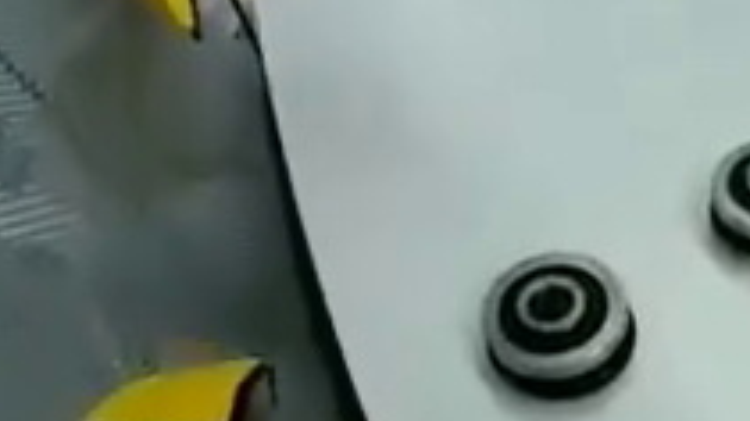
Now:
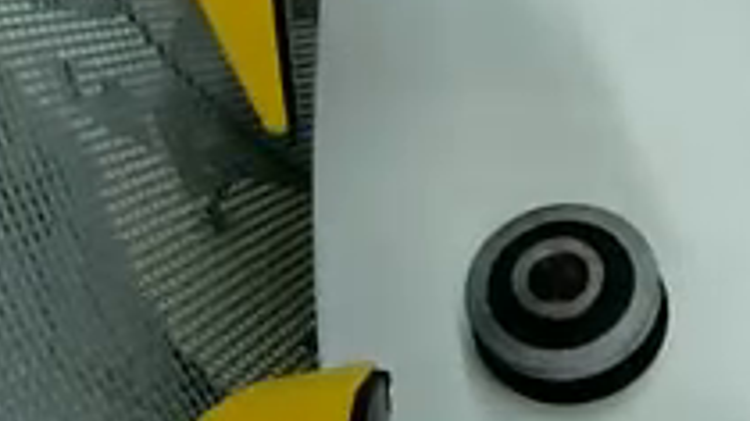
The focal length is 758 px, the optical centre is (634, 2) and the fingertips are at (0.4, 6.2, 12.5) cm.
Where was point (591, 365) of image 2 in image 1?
[583, 364]
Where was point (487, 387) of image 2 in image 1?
[501, 391]
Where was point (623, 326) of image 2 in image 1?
[604, 332]
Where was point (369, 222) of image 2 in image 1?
[375, 293]
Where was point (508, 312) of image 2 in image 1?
[516, 331]
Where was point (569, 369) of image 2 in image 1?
[567, 368]
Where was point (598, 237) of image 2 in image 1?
[575, 272]
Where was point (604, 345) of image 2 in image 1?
[592, 347]
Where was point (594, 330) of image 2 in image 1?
[583, 337]
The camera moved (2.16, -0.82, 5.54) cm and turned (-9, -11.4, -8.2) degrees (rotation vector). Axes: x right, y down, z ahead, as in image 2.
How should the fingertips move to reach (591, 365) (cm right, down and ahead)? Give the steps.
Same point in image 1: (583, 364)
Lens distortion: noticeable, but triangulation still works here
Corrected for the turn = (583, 364) rotated by (9, 11.4, 8.2) degrees = (693, 227)
Parallax in y = 227 − 365 = -138 px
Pixels from centre = 227 − 2 = 225 px
Depth = (focal length × move down − pixels from centre × move ahead) ÷ parallax = (758 × (-0.82) − 225 × 5.54) ÷ (-138) = (-621.56 − 1246.5) ÷ (-138) = -1868.06 ÷ (-138) = 13.5 cm
Right of the camera ≈ -0.8 cm
Down from the camera ≈ 7.0 cm
From the fingertips = (right, down, depth) − fingertips = (-0.8, 7.0, 13.5) − (0.4, 6.2, 12.5) = (-1.2, 0.8, 1.0) cm
Between the fingers? maybe
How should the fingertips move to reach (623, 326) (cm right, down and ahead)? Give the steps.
Same point in image 1: (604, 332)
Lens distortion: noticeable, but triangulation still works here
Corrected for the turn = (604, 332) rotated by (9, 11.4, 8.2) degrees = (717, 203)
Parallax in y = 203 − 326 = -123 px
Pixels from centre = 203 − 2 = 201 px
Depth = (focal length × move down − pixels from centre × move ahead) ÷ parallax = (758 × (-0.82) − 201 × 5.54) ÷ (-123) = (-621.56 − 1113.54) ÷ (-123) = -1735.1 ÷ (-123) = 14.1 cm
Right of the camera ≈ -0.2 cm
Down from the camera ≈ 6.4 cm
From the fingertips = (right, down, depth) − fingertips = (-0.2, 6.4, 14.1) − (0.4, 6.2, 12.5) = (-0.6, 0.2, 1.6) cm
Between the fingers? no
